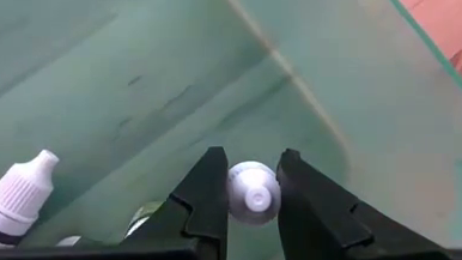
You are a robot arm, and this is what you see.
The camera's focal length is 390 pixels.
depth from camera for the white cap located at 17,195
A rough figure will do. Write numbers in words. Answer: Twelve centimetres
Am I right that the white cap located at 17,195 is wider than 3 centimetres? Answer: Nope
